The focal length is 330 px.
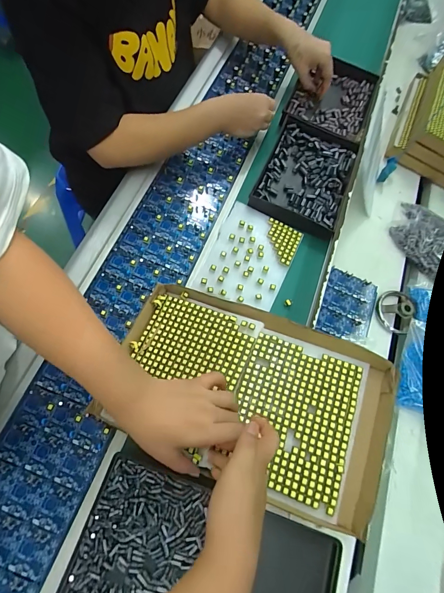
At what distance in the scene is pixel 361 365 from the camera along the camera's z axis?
45.3 centimetres

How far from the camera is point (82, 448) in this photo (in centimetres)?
44.5

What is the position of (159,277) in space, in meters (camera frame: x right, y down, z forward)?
(-0.105, -0.032, 0.549)

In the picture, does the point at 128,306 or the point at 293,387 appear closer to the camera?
the point at 293,387

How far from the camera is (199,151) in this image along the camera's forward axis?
643mm

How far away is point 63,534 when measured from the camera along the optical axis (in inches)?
16.11

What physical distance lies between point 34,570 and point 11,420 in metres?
0.179

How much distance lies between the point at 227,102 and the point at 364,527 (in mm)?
636

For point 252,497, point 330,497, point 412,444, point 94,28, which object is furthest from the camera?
point 412,444

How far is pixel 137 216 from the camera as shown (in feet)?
1.907

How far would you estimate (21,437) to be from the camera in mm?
441

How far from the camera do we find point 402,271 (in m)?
0.747

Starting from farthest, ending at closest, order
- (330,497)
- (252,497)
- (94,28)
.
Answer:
(94,28), (330,497), (252,497)

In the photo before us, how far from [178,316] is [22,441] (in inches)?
10.50

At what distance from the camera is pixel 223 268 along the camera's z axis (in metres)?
0.542

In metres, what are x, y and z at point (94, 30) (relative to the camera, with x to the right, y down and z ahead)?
(-0.205, -0.426, 0.523)

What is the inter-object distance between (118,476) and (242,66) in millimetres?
819

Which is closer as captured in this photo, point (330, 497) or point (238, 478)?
point (238, 478)

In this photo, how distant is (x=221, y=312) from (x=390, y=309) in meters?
0.397

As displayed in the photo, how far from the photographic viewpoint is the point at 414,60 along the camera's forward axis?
0.977 m

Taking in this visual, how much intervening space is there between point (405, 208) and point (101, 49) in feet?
2.283

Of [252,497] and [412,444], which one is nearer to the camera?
[252,497]

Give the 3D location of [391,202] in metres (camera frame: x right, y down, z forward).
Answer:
(0.400, -0.223, 0.773)
